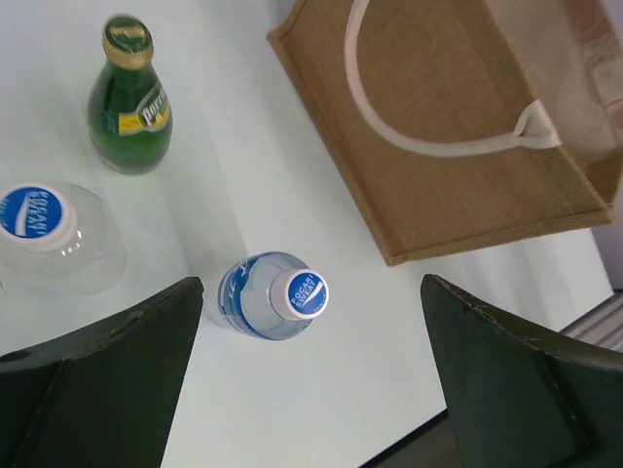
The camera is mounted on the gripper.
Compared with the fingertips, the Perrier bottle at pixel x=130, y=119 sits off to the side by 135mm to the left.
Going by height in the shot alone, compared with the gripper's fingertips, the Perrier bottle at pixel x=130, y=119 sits higher.
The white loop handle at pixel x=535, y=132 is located 223mm from the end effector's fingertips.
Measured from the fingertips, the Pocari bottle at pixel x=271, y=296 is 90mm away.
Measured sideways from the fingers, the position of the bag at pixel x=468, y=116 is 127mm to the right.
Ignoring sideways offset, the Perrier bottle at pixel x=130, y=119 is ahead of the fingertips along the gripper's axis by 167mm.
